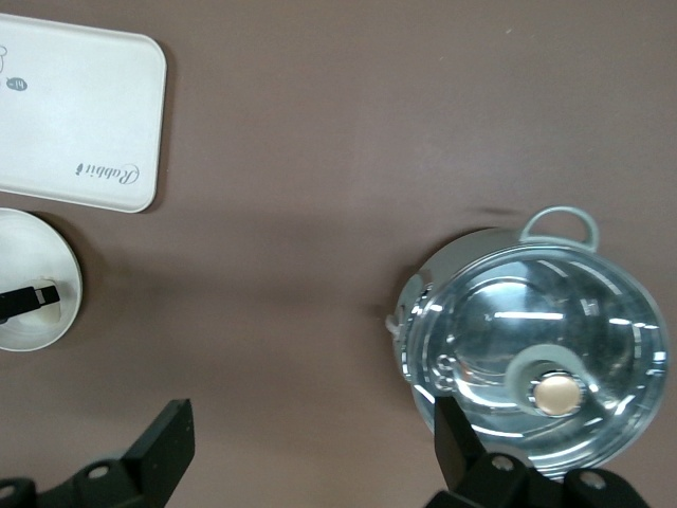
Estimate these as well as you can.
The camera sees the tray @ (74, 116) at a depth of 52.7cm.
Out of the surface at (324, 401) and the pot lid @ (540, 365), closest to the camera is the pot lid @ (540, 365).
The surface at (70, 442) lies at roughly 60.8cm from the camera.
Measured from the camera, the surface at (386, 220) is 51.7cm away.
